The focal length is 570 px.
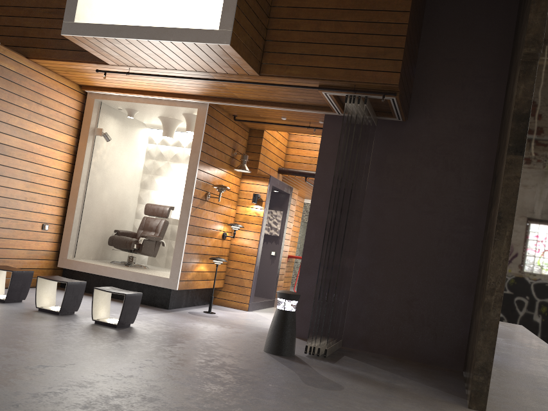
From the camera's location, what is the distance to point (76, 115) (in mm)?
8686

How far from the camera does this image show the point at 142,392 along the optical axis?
13.0 ft

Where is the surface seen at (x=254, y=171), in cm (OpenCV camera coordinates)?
(-33, -57, 970)

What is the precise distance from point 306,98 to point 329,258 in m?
2.15

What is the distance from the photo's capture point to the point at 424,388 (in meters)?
5.58

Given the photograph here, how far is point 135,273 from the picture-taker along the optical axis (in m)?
8.22

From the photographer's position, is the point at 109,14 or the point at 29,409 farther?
the point at 109,14

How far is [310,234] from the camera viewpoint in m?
7.66

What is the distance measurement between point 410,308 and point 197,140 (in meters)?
3.74

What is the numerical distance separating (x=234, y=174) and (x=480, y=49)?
421 cm

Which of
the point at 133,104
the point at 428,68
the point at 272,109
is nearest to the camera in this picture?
the point at 428,68

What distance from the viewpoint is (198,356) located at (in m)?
5.44

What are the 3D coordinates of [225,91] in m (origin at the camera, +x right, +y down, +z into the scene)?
(-0.63, -1.50, 7.58)

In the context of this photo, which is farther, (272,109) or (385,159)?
(272,109)

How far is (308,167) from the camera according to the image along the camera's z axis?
10.9 m

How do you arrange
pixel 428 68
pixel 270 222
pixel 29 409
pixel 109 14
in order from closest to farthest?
pixel 29 409 < pixel 109 14 < pixel 428 68 < pixel 270 222

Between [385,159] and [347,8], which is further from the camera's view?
[385,159]

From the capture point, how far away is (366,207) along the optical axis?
7.48 m

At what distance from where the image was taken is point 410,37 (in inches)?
256

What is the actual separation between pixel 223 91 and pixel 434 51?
9.22ft

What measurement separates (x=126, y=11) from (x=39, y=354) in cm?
444

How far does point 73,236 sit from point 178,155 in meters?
2.39

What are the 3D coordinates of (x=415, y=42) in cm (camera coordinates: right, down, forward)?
(174, -200, 703)
